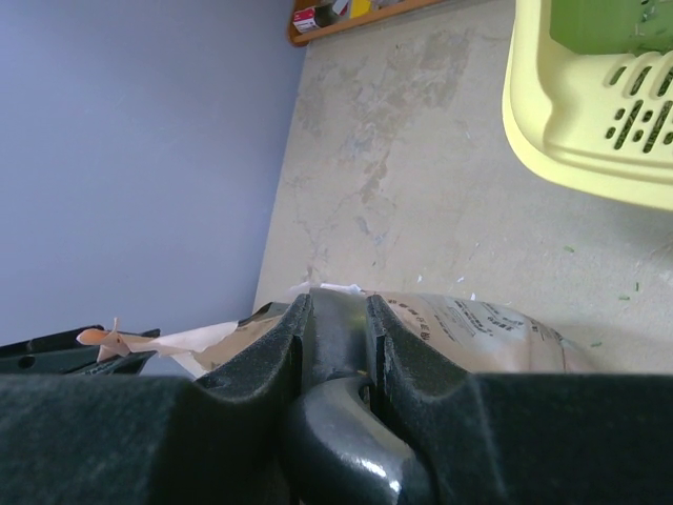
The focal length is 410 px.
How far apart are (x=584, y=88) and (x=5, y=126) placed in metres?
0.695

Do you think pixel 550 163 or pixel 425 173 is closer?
pixel 550 163

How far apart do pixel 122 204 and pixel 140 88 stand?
18.4 centimetres

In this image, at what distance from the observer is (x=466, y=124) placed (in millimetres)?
404

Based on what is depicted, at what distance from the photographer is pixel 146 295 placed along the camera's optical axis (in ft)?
2.385

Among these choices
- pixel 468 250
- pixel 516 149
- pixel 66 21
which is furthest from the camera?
pixel 66 21

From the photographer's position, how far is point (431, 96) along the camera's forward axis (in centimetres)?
44.9

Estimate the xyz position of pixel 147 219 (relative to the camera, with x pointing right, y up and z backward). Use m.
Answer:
(-0.330, 0.065, -0.692)

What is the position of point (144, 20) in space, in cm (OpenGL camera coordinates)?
(-29.8, 35.6, -61.1)

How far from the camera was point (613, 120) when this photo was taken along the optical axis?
0.676ft

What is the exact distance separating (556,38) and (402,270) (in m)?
0.272

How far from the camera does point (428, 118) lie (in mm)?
450

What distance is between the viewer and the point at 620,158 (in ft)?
0.659

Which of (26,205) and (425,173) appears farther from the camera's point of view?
(26,205)

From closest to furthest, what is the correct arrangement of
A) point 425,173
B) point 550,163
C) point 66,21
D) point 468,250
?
1. point 550,163
2. point 468,250
3. point 425,173
4. point 66,21

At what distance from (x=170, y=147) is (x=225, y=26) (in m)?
0.217

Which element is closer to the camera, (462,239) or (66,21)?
(462,239)

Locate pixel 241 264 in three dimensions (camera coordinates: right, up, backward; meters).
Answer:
(-0.198, -0.013, -0.801)

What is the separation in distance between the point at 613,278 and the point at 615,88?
133 mm

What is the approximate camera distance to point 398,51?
0.505m

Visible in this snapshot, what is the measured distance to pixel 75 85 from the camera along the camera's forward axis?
0.591m

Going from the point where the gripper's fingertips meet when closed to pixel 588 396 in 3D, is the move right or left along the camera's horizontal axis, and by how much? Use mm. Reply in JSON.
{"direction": "right", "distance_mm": 21}

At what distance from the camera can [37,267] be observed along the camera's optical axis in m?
0.629

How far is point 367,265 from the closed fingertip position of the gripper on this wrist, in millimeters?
366

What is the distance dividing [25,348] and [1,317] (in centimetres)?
43.5

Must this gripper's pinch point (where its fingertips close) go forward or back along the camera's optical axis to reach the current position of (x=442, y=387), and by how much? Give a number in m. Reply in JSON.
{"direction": "back", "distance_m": 0.116}

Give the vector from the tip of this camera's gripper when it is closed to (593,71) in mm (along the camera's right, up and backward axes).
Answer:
(136, 117, -70)
